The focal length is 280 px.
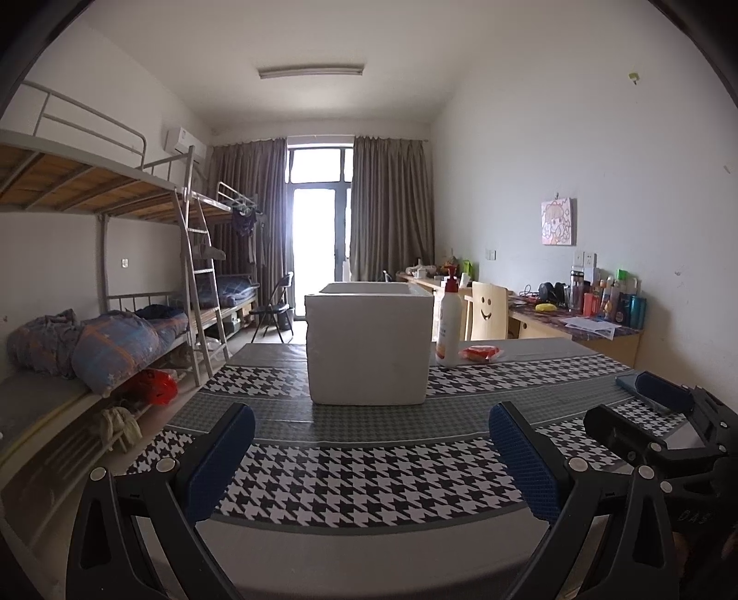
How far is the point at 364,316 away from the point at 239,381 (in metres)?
0.269

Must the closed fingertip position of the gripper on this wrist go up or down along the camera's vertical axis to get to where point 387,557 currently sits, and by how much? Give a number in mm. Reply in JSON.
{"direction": "down", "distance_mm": 142}

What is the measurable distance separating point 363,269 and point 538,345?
3.382m

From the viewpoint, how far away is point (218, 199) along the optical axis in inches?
87.23

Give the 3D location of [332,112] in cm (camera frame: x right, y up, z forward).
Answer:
(-54.7, 297.4, 321.3)

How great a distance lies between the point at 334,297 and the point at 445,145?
3714mm

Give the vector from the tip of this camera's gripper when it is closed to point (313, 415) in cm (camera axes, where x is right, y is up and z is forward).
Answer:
(-7.8, -9.3, 23.9)

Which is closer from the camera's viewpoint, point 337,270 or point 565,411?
point 565,411

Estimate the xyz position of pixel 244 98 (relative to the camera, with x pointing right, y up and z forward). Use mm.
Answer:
(-1626, 2862, 2517)

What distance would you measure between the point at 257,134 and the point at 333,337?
4402 millimetres

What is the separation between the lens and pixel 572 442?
27.3cm

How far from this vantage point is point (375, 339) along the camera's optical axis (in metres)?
0.374

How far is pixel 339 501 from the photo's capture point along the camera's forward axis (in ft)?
0.724

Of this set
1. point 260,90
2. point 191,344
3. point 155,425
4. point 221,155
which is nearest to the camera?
point 155,425

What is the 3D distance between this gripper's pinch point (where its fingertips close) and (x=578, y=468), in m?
0.095

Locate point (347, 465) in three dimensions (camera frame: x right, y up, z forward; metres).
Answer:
(-0.025, -0.151, 0.272)

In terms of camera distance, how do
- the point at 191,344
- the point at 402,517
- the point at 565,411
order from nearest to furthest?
1. the point at 402,517
2. the point at 565,411
3. the point at 191,344

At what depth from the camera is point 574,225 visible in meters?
1.300

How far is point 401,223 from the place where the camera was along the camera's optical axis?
12.643 feet

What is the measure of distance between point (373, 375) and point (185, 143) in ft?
12.300

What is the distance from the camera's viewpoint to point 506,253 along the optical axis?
2109mm

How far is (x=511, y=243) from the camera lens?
2.027m

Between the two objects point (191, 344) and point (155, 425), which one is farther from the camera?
point (191, 344)

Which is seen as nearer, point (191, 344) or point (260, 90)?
point (191, 344)

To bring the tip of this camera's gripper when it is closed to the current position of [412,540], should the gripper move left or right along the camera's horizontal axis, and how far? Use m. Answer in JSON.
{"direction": "right", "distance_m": 0.033}

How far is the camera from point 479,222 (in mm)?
2539

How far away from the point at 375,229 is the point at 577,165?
2935 millimetres
